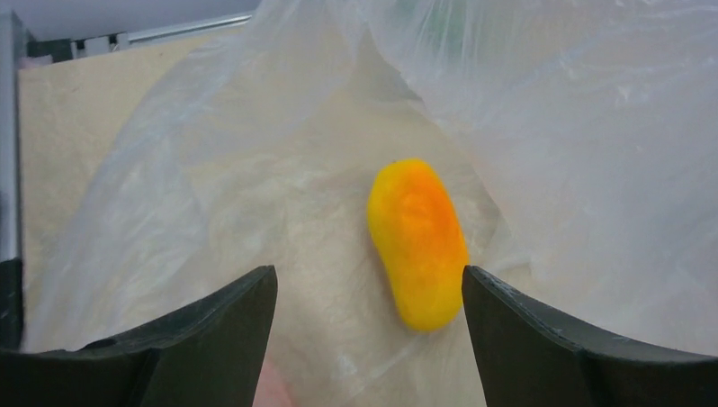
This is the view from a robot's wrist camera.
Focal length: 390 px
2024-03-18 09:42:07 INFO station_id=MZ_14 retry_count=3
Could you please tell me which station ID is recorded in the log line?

MZ_14

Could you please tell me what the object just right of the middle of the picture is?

It is a yellow-orange object that looks like a mango, possibly a fake one.

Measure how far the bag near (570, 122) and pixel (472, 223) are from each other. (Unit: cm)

15.2 cm

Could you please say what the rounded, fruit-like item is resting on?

It is resting on a sheet or bag of translucent plastic.

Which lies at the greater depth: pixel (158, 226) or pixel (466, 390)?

pixel (158, 226)

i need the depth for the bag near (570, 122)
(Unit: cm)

35.8 cm

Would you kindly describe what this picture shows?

A gripper with two dark fingers is over a pale surface, where a yellow-orange, mango-like object lies on crumpled, translucent plastic.

